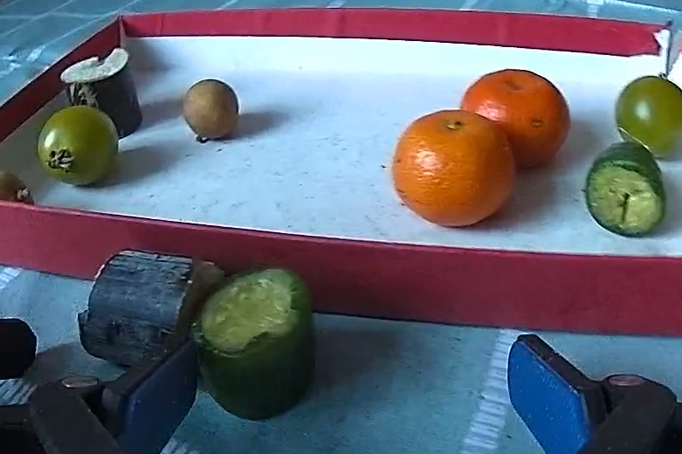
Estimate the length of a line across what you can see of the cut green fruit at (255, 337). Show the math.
Physical size ≈ 3.9 cm
Edges: (243, 274), (270, 416)
Size in the image = √((270 - 243)² + (416 - 274)²) = 145 px
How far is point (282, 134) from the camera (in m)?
0.294
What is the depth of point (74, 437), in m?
0.073
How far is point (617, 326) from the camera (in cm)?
18.1
